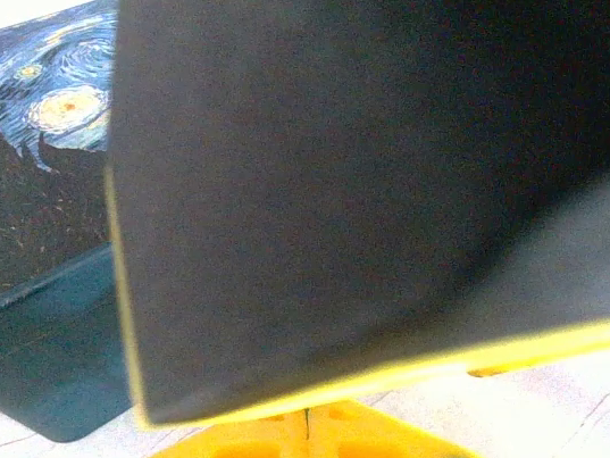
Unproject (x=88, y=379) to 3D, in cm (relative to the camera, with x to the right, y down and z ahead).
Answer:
(-6.4, 4.4, 12.9)

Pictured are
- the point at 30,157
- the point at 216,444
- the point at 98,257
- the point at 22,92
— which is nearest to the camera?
the point at 216,444

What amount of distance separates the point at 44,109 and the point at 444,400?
158 mm

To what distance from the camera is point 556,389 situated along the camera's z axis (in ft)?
0.48

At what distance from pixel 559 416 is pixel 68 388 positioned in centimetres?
15.3

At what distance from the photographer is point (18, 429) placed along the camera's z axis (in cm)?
14.7

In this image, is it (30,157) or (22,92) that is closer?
(30,157)

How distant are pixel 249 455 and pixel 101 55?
0.14 meters

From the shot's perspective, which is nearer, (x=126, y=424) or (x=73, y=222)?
(x=73, y=222)

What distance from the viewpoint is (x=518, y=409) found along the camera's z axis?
14.4 centimetres

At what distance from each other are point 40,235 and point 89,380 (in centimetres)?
5.0

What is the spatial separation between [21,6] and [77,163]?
1.092 feet

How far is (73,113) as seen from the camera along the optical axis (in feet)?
0.44

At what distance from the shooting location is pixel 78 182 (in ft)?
0.38

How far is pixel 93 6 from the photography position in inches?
7.11

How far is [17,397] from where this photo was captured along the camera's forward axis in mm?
116

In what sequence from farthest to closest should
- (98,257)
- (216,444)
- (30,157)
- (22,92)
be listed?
(22,92) → (30,157) → (98,257) → (216,444)

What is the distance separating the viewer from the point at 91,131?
0.13 m

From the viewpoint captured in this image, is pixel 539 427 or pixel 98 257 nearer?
pixel 98 257

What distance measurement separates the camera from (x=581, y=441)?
13.7 centimetres

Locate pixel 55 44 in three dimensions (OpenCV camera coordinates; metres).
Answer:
(-0.090, -0.066, 0.162)

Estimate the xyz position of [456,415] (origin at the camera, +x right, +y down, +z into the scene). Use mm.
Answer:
(50, 61, 144)

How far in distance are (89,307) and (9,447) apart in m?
0.08
